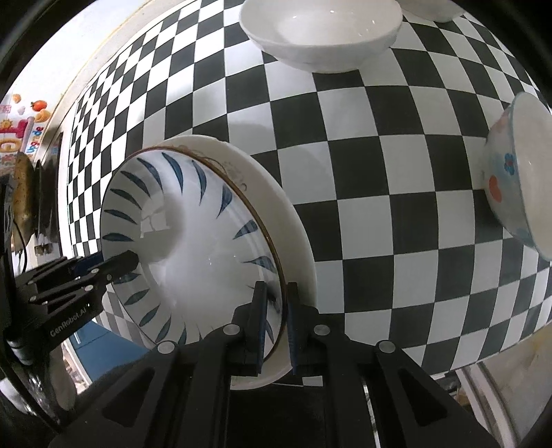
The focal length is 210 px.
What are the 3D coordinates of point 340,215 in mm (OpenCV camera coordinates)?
(49, -13, 153)

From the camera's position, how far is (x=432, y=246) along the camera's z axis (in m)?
0.13

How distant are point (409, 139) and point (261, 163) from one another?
0.12 meters

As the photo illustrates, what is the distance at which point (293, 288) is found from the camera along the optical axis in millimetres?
104

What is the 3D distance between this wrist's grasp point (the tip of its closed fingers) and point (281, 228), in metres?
0.04

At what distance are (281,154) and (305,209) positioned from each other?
0.05 metres

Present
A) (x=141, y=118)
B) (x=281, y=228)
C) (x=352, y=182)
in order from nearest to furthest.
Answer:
(x=281, y=228) < (x=352, y=182) < (x=141, y=118)

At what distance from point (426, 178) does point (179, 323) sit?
0.810ft

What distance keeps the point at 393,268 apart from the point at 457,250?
0.06 meters

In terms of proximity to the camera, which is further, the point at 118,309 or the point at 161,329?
the point at 118,309

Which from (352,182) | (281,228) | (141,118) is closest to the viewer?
(281,228)

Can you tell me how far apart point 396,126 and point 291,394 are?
0.28 meters

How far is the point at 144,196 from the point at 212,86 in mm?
126

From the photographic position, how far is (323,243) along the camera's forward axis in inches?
6.27

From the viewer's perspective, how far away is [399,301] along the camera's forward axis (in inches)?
5.71

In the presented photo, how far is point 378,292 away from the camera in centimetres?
15.0

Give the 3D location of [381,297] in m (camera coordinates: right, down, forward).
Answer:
(0.085, 0.051, 0.149)

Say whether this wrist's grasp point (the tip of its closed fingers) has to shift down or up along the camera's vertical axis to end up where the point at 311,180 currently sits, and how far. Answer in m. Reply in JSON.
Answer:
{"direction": "up", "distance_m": 0.077}

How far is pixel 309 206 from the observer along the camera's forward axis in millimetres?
159

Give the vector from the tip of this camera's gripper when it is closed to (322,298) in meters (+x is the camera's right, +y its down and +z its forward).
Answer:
(0.038, 0.016, 0.035)

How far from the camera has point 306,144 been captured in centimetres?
15.3

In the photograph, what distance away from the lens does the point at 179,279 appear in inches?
6.92

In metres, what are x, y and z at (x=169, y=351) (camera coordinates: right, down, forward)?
(-0.038, 0.043, 0.062)

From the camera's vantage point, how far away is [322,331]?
0.07 metres

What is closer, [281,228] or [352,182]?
[281,228]

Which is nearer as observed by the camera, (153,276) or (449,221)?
(449,221)

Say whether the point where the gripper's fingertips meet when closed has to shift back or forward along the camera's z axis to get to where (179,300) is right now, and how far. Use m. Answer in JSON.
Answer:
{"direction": "forward", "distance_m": 0.049}
